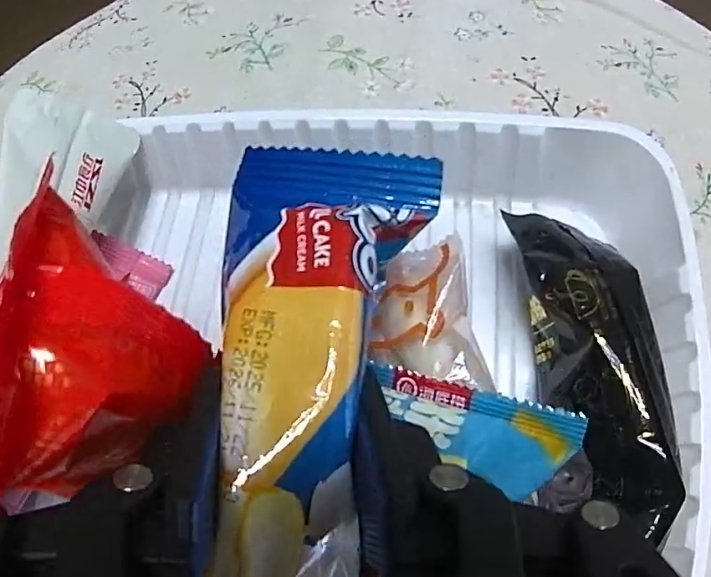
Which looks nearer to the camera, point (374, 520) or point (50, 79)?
point (374, 520)

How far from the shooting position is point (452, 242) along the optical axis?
0.523 ft

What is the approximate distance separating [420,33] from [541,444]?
192mm

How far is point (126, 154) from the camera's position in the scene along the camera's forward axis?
176 millimetres

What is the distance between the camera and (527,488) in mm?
109

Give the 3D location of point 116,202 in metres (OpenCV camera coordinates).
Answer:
(-0.091, -0.032, 0.179)

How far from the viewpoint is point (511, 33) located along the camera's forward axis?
218mm

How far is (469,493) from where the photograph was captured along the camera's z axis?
77 mm

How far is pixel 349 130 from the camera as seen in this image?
172 millimetres

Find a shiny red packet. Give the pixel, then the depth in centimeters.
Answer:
(67, 366), 9.7 centimeters

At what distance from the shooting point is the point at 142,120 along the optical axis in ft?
0.594

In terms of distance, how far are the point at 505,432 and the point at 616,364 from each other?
37 mm

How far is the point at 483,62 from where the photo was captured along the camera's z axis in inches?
8.33

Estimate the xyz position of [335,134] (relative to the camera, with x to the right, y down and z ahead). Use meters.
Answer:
(-0.006, -0.053, 0.173)

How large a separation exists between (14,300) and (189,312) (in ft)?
0.284

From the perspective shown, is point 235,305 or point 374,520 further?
point 235,305

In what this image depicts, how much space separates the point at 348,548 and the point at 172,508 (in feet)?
0.134

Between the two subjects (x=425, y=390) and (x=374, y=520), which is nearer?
(x=374, y=520)
